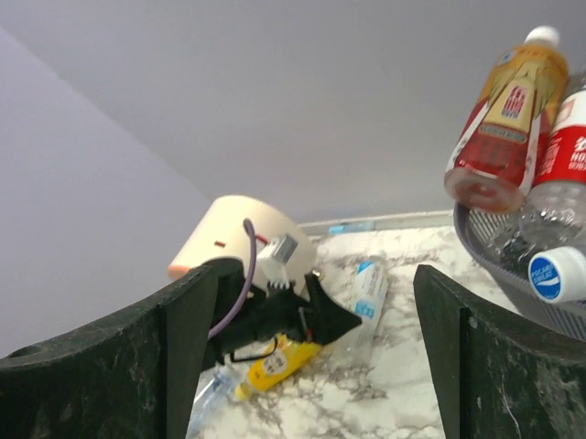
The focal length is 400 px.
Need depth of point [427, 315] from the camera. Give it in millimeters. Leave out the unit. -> 128
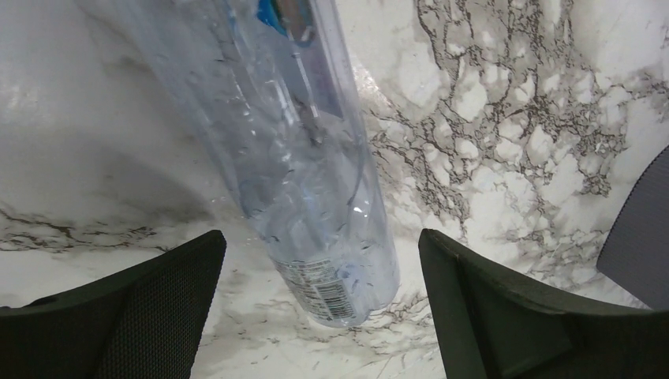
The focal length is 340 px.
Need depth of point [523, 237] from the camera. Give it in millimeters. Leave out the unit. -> 308
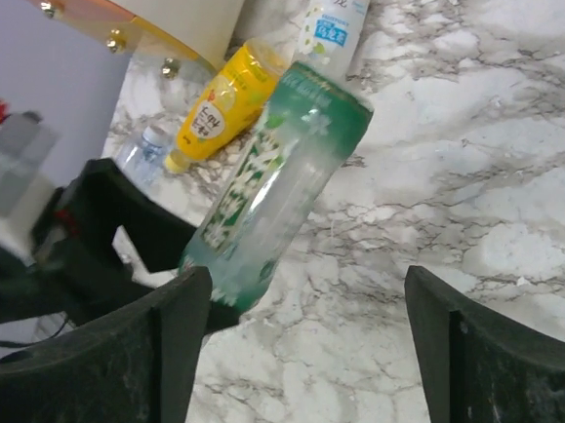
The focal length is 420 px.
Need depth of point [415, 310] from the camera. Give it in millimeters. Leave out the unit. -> 130
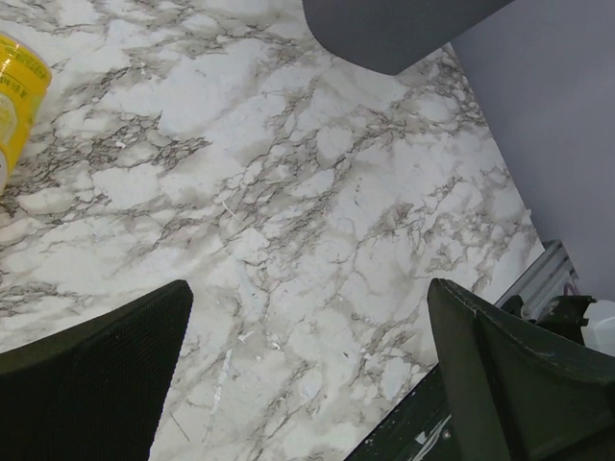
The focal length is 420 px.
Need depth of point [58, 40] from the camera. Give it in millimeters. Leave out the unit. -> 400
